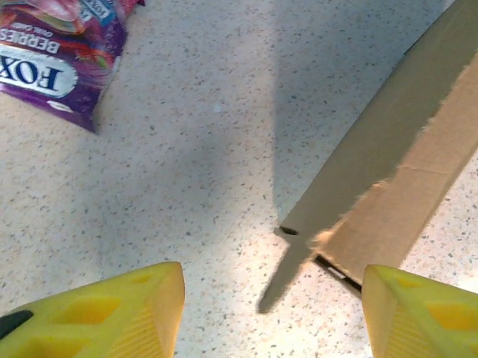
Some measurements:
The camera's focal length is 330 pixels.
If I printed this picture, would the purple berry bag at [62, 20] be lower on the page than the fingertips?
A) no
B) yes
A
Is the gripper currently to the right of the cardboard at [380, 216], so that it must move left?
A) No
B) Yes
A
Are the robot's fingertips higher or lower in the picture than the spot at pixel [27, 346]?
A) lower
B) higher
B
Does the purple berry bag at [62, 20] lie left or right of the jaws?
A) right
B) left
B
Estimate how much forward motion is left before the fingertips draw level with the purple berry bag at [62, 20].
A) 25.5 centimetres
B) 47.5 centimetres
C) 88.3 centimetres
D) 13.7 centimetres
A
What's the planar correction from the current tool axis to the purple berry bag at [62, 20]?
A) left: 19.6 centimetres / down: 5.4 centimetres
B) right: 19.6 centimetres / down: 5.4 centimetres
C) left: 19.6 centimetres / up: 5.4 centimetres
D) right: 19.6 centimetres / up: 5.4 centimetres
C
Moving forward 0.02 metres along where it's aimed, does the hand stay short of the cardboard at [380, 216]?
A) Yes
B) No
A
